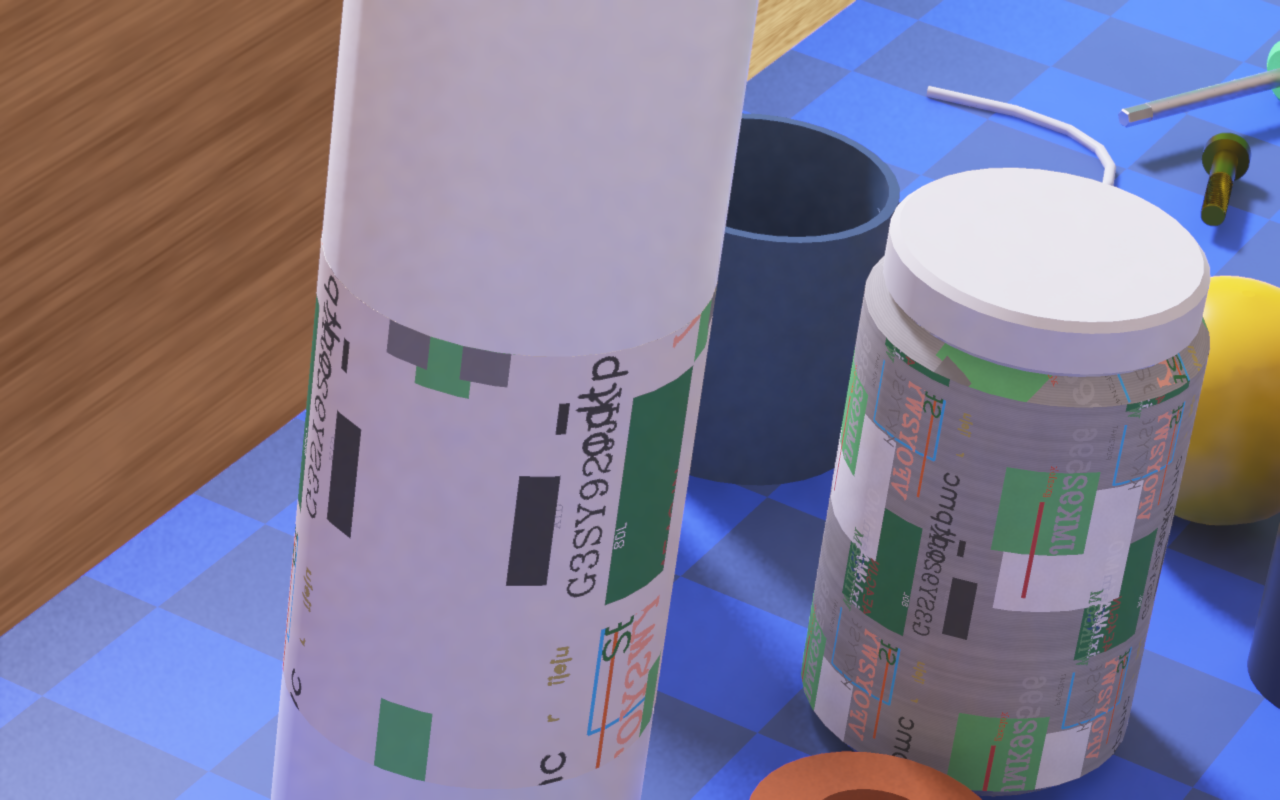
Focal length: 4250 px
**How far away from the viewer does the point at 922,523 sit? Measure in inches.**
It's 39.9 inches away.

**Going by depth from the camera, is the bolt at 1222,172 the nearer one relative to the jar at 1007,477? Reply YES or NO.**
NO

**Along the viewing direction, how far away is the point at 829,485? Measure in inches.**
Looks like 46.0 inches.

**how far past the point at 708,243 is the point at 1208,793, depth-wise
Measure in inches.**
5.8 inches behind.

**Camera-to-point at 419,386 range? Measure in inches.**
The depth is 36.0 inches.

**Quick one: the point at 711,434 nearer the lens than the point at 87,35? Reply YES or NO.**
YES

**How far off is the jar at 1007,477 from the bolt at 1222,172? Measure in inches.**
It's about 14.1 inches.

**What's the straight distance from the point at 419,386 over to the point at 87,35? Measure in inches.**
Just about 26.0 inches.

